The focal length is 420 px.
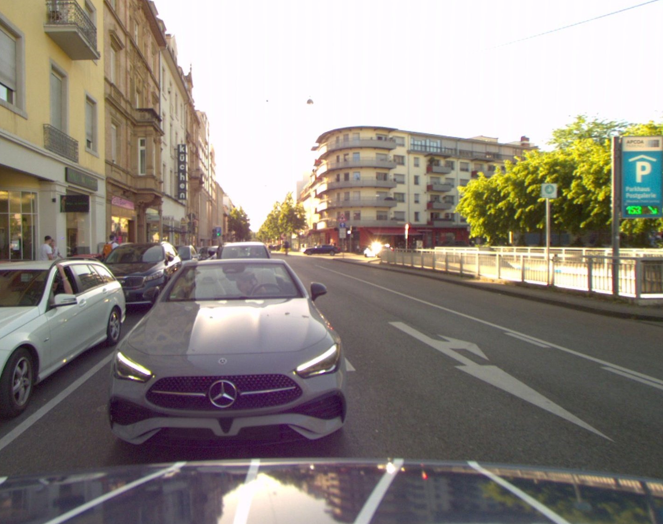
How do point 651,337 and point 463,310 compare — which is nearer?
point 651,337

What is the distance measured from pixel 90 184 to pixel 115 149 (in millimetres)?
4821

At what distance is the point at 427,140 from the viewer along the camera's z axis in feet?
226

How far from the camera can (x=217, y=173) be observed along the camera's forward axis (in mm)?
76641

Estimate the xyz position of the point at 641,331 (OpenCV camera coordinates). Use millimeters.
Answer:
(5773, 1303, 9388)

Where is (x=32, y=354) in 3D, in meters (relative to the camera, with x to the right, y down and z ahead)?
(-3.03, 0.94, 3.83)

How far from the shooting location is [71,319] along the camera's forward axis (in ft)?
15.6

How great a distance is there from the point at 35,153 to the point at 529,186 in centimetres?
3028

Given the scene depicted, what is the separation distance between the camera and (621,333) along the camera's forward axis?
8.98 meters

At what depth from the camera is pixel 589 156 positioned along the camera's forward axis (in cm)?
2948

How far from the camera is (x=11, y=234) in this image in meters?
13.6

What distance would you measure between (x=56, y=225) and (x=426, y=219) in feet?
201

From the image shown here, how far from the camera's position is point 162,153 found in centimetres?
2847

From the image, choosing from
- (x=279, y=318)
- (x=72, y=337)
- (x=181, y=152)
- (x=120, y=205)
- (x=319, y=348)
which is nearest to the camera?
(x=319, y=348)

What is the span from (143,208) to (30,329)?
853 inches

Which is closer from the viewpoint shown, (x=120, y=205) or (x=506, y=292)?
(x=506, y=292)

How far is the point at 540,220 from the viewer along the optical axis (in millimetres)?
32053

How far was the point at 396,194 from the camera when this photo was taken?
66.0 meters

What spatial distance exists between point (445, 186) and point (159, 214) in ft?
169

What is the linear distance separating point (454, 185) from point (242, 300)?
72.2 meters

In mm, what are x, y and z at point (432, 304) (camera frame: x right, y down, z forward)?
(2524, 1114, 11903)

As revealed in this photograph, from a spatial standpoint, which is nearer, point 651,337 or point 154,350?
point 154,350

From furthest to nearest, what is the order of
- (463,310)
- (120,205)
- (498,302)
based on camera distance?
(120,205)
(498,302)
(463,310)
